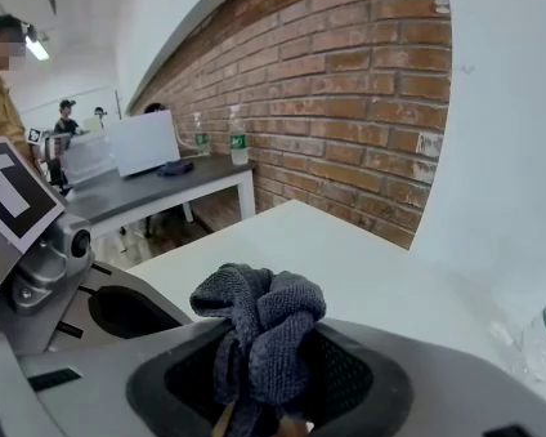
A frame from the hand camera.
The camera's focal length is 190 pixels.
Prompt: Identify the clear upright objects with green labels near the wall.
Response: plastic bottles

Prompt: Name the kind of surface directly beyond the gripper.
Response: a plain white tabletop

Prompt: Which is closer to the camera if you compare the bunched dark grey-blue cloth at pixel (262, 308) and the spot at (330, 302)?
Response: Looks like the bunched dark grey-blue cloth at pixel (262, 308).

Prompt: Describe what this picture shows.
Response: A gripper holds a bunched dark grey-blue cloth over a white tabletop, with a brick wall, another table and people in the background.

